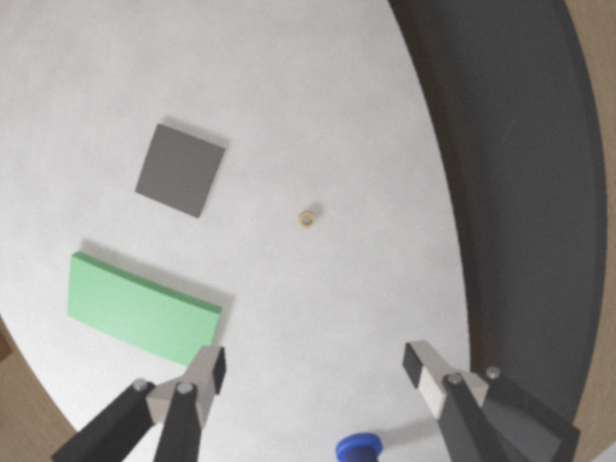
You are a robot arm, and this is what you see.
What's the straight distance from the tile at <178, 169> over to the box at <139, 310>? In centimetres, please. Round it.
20 cm
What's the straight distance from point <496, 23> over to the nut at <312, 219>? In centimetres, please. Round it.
31 cm
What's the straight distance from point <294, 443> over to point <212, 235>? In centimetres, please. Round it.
41 cm
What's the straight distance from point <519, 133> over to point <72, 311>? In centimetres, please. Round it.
63 cm
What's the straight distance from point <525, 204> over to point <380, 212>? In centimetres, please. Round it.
18 cm
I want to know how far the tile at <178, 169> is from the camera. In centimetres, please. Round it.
37 cm
